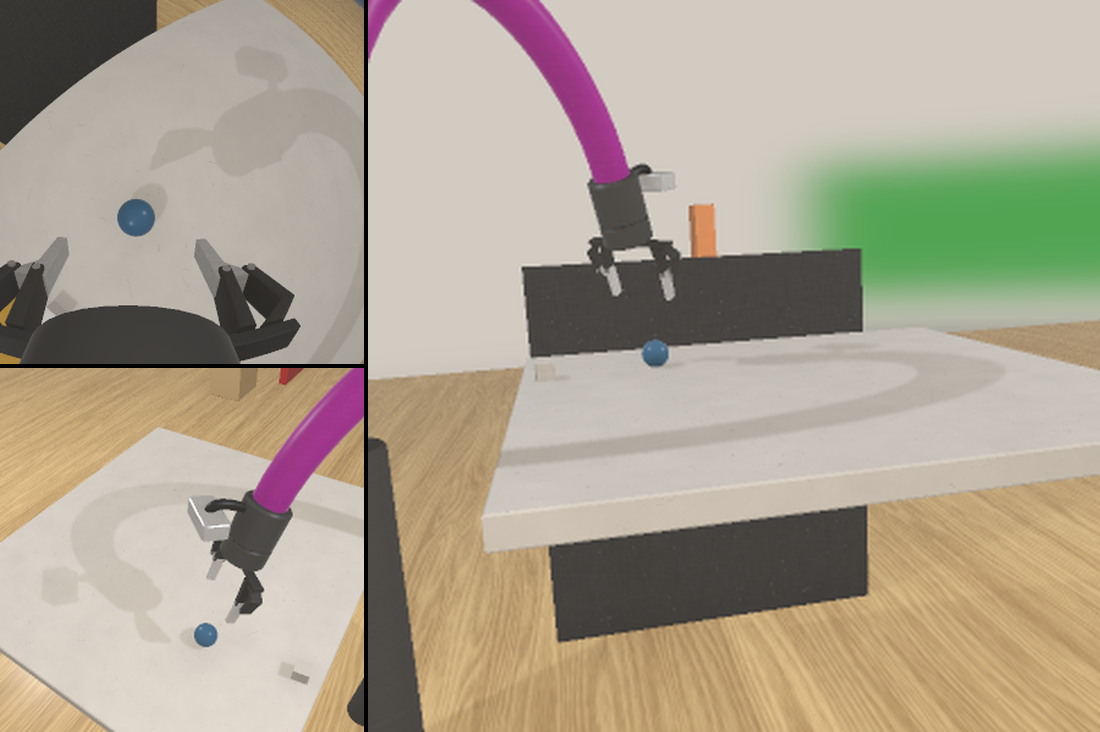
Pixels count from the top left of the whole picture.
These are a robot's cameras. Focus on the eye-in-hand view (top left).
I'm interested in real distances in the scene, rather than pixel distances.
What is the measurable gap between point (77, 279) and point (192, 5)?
1692 millimetres

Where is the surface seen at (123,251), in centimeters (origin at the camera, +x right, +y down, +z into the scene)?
(-6.4, 7.8, 23.4)

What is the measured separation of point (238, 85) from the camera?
0.298 meters

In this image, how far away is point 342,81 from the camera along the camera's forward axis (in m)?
0.351

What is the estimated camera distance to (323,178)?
11.54 inches

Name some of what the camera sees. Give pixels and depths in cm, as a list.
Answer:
- cube (53, 310): 18.8 cm
- ball (136, 217): 20.4 cm

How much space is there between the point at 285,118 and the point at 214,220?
189mm

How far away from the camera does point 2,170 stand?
22.5 centimetres

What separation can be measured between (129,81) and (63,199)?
18.0cm

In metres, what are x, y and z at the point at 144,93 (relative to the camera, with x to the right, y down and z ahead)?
(-0.046, -0.118, 0.273)

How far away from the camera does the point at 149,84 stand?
27.7 centimetres

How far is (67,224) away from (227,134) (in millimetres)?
227

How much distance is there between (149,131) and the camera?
26.4cm

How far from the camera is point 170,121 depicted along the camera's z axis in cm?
27.1

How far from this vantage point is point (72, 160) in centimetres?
24.3
